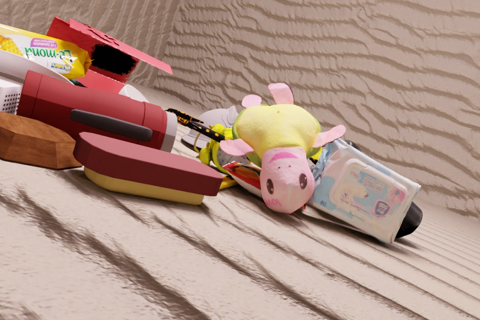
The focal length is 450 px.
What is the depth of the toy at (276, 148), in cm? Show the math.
Opposite edges: (233, 124), (314, 184)
Actual span parallel to the image plane ≈ 15.5 cm
Apparent span = √((314 − 233)² + (184 − 124)²) = 101 px
Distance = focal length × actual span / apparent span = 450 × 15.5 / 101 = 69.1 cm
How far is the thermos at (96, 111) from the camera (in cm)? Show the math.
Opposite edges: (20, 95), (175, 135)
Actual span parallel to the image plane ≈ 21.4 cm
Apparent span = √((175 − 20)² + (135 − 95)²) = 160 px
Distance = focal length × actual span / apparent span = 450 × 21.4 / 160 = 60.2 cm
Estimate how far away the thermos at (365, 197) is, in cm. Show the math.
Opposite edges: (315, 166), (421, 220)
Actual span parallel to the image plane ≈ 21.4 cm
Apparent span = √((421 − 315)² + (220 − 166)²) = 119 px
Distance = focal length × actual span / apparent span = 450 × 21.4 / 119 = 80.9 cm
